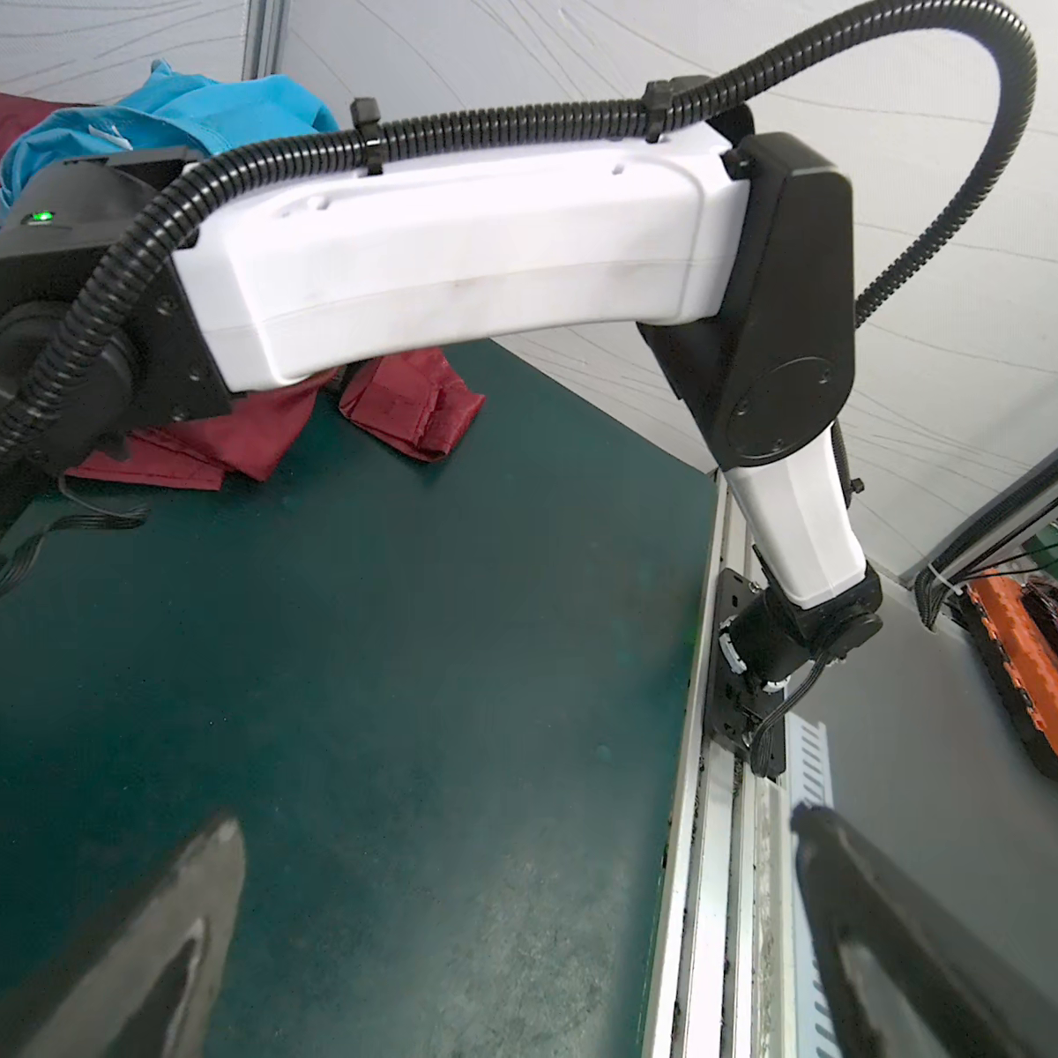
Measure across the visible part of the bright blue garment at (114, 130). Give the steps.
True size ≈ 22.6 cm
Edges: (1, 162), (294, 82)
Size in the image = √((294 - 1)² + (162 - 82)²) = 304 px
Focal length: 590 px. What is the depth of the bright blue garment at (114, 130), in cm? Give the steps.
Depth = focal length × true size / size in the image = 590 × 22.6 / 304 = 43.9 cm
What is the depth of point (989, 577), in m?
0.777
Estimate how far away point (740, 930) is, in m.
0.373
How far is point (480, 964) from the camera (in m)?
0.303
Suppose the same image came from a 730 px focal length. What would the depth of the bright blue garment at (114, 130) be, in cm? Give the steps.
Depth = focal length × true size / size in the image = 730 × 22.6 / 304 = 54.3 cm
